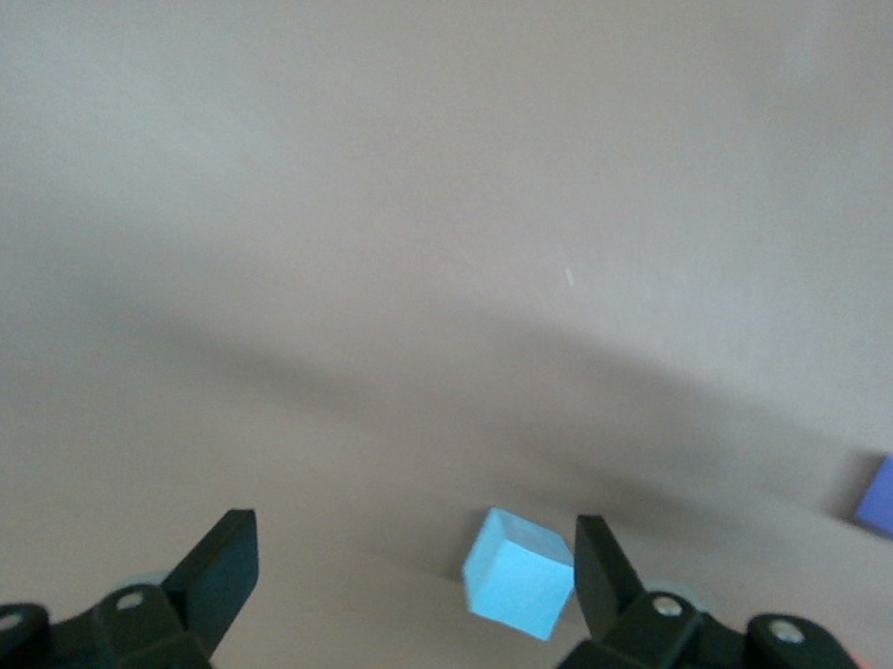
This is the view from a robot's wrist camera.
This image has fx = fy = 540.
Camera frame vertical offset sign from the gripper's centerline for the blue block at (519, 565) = down
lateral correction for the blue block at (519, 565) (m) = right 0.056
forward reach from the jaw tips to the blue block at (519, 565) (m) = 0.190
